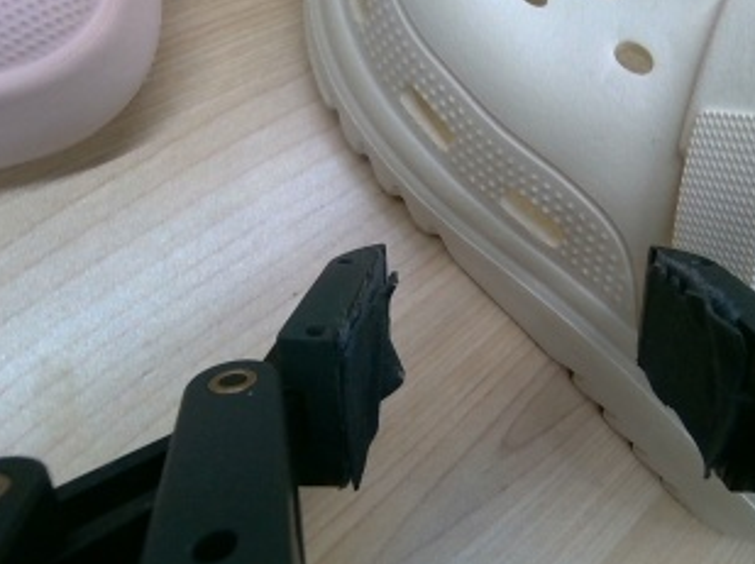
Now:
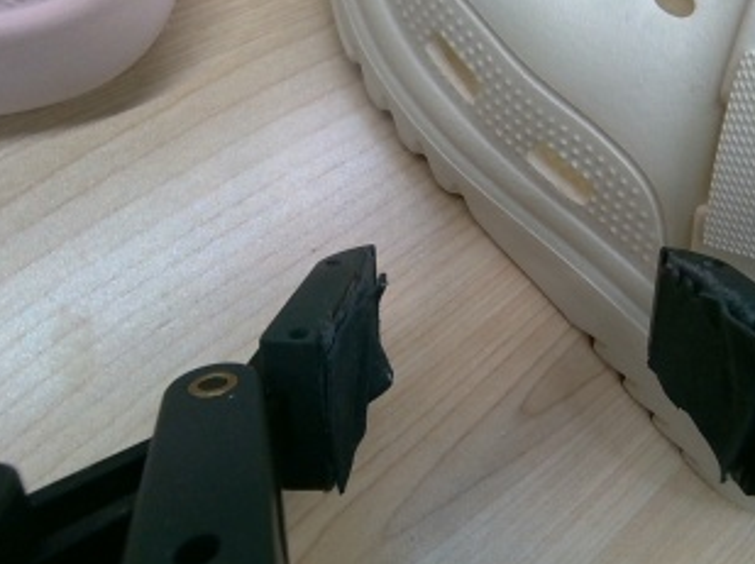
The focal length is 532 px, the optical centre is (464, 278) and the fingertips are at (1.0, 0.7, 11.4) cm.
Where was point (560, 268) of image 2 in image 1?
[536, 306]
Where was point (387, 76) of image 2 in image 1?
[363, 123]
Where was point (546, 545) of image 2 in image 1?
out of view
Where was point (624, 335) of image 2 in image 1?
[600, 368]
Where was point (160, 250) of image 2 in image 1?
[142, 299]
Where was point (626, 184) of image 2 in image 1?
[595, 229]
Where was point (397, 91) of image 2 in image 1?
[373, 137]
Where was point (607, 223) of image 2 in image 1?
[578, 265]
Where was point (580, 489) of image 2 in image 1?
[563, 520]
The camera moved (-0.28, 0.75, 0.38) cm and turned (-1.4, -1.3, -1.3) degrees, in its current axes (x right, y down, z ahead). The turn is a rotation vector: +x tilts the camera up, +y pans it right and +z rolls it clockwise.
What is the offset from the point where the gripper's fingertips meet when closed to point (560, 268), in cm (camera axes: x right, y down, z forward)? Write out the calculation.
Same point in image 1: (536, 306)
Lens distortion: small
Without the rotation = (536, 306) rotated by (1.4, 1.3, 1.3) degrees = (548, 295)
Shift in y = 295 − 268 = 27 px
Pixels from centre = 295 − 278 = 17 px
Depth = (focal length × move down − pixels from centre × move ahead) ÷ shift = (532 × 0.75 − 17 × 0.38) ÷ 27 = (399 − 6.46) ÷ 27 = 392.54 ÷ 27 = 14.5 cm
Right of the camera = (x − centre x) × depth ÷ focal length = (560 − 464) × 14.5 ÷ 532 = 2.6 cm
Down from the camera = (y − centre y) × depth ÷ focal length = (268 − 278) × 14.5 ÷ 532 = -0.3 cm
Offset = (right, down, depth) − fingertips = (2.6, -0.3, 14.5) − (1.0, 0.7, 11.4) = (1.6, -1.0, 3.1) cm
Between the fingers? no
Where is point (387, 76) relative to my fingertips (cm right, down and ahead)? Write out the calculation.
Same point in image 1: (363, 123)
Lens distortion: small
Without the rotation = (363, 123) rotated by (1.4, 1.3, 1.3) degrees = (378, 107)
Shift in y = 107 − 76 = 31 px
Pixels from centre = 107 − 278 = -171 px
Depth = (focal length × move down − pixels from centre × move ahead) ÷ shift = (532 × 0.75 − (-171) × 0.38) ÷ 31 = (399 − (-64.98)) ÷ 31 = 463.98 ÷ 31 = 15.0 cm
Right of the camera = (x − centre x) × depth ÷ focal length = (387 − 464) × 15.0 ÷ 532 = -2.2 cm
Down from the camera = (y − centre y) × depth ÷ focal length = (76 − 278) × 15.0 ÷ 532 = -5.7 cm
Offset = (right, down, depth) − fingertips = (-2.2, -5.7, 15.0) − (1.0, 0.7, 11.4) = (-3.2, -6.4, 3.6) cm
Between the fingers? no
